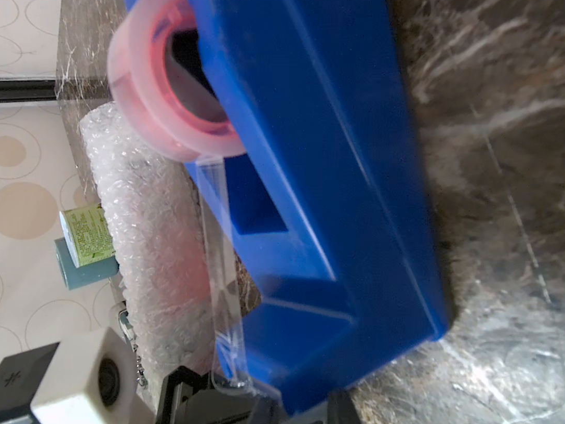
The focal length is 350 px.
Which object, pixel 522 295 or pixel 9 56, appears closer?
pixel 522 295

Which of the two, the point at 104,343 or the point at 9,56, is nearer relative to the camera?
the point at 104,343

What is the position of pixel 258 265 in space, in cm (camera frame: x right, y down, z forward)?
(-0.8, 1.7, 11.8)

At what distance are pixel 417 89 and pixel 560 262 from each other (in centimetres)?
6.3

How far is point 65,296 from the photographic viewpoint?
718mm

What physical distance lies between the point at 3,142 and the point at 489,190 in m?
0.859

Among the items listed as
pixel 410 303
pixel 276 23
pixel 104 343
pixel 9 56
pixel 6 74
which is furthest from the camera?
pixel 6 74

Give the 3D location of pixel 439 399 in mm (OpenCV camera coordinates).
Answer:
(62, 69, 134)

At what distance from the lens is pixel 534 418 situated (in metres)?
0.106

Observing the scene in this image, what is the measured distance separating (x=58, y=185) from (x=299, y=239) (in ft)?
2.616

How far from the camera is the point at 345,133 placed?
0.302 ft

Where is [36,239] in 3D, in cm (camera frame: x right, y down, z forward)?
(-47.4, 4.9, 71.0)

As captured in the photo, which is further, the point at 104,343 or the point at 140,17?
the point at 104,343

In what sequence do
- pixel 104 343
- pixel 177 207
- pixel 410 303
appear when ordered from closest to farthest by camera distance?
pixel 410 303
pixel 104 343
pixel 177 207

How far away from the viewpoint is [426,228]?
10.9cm

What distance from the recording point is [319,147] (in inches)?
3.49

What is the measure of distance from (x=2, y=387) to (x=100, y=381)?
0.110 feet

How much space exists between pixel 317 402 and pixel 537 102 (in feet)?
0.310

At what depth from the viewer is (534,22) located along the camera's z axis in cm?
8.4

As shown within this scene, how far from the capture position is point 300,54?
0.085 meters

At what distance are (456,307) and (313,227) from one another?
0.221 feet

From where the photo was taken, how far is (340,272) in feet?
0.306

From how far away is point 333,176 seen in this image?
91mm
